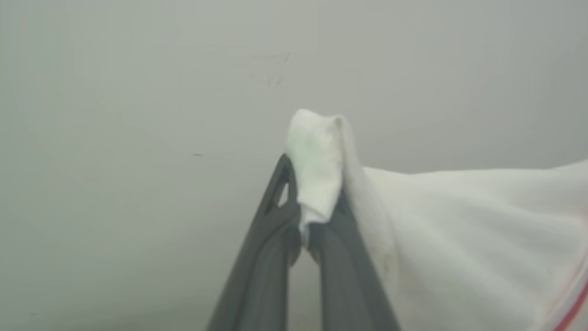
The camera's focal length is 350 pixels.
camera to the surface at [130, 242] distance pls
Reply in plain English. Seen from the camera, the surface at [130, 242] lies at a depth of 48.3 centimeters.
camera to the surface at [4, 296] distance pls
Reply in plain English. Seen from the camera, the surface at [4, 296] lies at a depth of 45.7 centimeters.
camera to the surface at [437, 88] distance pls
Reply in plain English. Seen from the camera, the surface at [437, 88] lies at a depth of 46.4 centimeters.
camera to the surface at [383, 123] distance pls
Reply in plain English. Seen from the camera, the surface at [383, 123] lies at a depth of 48.1 centimeters.
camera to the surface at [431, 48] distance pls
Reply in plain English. Seen from the camera, the surface at [431, 48] lies at a depth of 43.9 centimeters.
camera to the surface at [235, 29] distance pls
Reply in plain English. Seen from the camera, the surface at [235, 29] lies at a depth of 41.7 centimeters.
